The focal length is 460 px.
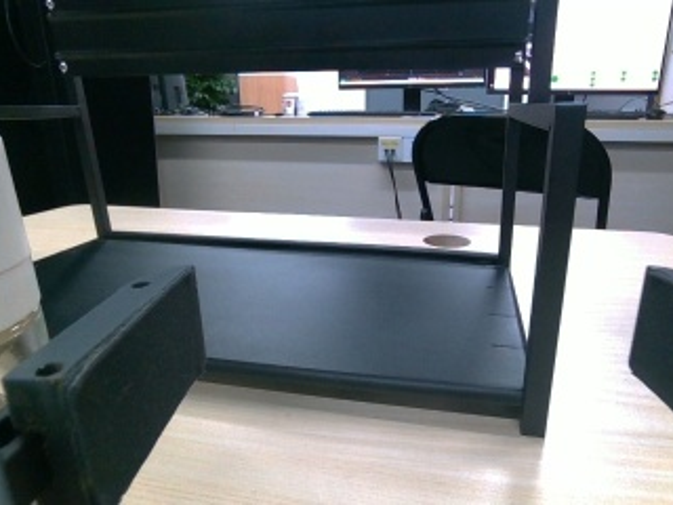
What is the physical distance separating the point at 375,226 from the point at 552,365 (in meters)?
0.37

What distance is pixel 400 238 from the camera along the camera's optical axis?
18.67 inches

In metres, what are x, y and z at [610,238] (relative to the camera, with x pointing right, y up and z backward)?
(0.316, 0.016, -0.501)

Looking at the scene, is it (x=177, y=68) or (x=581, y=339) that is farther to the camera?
(x=177, y=68)

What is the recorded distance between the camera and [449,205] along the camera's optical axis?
5.071ft

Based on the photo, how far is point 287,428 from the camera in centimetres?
20.4

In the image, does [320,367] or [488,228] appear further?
[488,228]

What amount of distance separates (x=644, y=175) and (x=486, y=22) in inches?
54.35

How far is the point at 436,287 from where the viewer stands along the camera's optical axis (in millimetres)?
324

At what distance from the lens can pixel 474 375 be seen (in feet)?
0.71

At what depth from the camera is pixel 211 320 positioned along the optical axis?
0.929ft

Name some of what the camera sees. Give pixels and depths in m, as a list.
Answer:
- rack post [549, 261]: 0.165 m

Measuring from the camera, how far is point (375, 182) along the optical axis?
1.65m

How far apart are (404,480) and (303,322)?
12.2 centimetres

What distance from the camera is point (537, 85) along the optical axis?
0.21m

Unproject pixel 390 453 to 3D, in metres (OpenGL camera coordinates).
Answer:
(0.022, -0.082, -0.186)

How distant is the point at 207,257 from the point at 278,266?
6.8 centimetres

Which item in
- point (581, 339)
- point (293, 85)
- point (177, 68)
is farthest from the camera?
point (293, 85)
